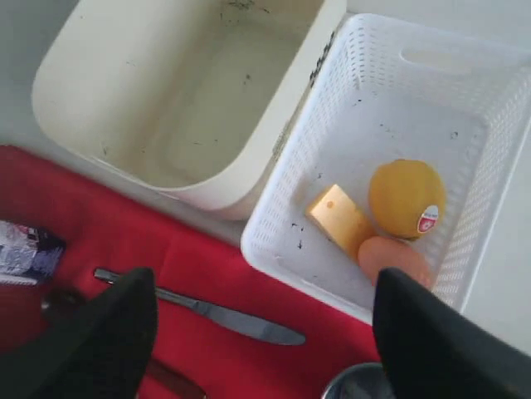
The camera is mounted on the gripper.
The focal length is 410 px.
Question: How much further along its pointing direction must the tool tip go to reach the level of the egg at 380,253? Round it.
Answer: 7 inches

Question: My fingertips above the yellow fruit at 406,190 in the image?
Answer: No

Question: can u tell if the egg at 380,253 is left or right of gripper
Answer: Right

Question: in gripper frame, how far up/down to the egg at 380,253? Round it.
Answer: 4 inches down

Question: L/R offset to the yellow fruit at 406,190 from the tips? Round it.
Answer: 4 inches to the right

